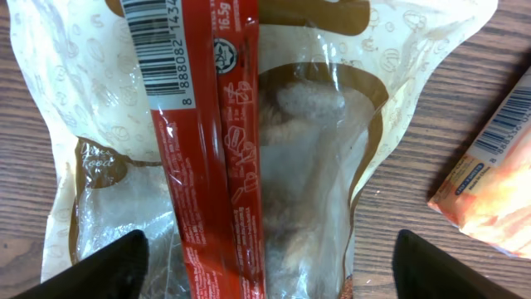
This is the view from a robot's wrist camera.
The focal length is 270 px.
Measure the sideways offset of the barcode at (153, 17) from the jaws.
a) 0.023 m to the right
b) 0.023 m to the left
b

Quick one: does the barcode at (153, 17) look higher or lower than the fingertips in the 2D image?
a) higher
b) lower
a

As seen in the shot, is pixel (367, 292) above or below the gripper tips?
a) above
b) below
b

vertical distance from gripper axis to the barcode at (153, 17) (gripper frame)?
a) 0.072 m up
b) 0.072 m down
a

